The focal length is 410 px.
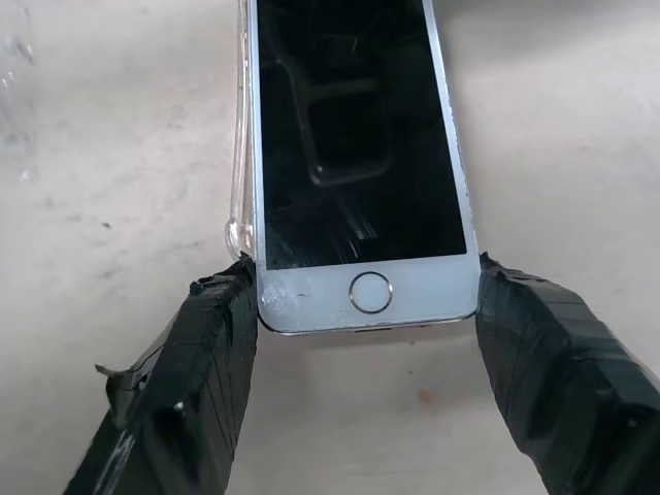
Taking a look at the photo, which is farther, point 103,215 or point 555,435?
point 103,215

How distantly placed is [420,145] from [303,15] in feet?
0.173

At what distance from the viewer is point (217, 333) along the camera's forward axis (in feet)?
0.225

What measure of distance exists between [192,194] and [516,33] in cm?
11.2

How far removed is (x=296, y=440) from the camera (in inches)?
4.11

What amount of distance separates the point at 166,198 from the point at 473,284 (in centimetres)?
8.7

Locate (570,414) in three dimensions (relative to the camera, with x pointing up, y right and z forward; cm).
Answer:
(-2.6, 3.7, 6.1)

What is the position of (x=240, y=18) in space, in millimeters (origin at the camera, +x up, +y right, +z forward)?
(72, -26, 127)

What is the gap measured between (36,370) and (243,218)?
2.73 inches

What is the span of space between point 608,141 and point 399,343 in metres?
0.089

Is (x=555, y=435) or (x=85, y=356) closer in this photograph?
(x=555, y=435)

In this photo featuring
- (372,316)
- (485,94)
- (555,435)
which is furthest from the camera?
(485,94)

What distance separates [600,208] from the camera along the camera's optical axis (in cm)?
11.9

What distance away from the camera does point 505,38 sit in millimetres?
126

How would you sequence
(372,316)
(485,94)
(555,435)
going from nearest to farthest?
1. (555,435)
2. (372,316)
3. (485,94)

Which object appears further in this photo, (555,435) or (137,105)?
(137,105)

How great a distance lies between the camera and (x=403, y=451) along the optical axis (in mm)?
106

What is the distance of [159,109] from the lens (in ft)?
0.403

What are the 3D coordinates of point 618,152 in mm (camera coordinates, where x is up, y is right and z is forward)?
(29, 89, 122)

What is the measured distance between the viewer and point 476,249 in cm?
10.1

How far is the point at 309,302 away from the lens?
0.099 m

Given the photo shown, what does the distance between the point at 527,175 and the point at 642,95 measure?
4.7 centimetres

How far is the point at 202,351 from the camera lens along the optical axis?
2.52 inches
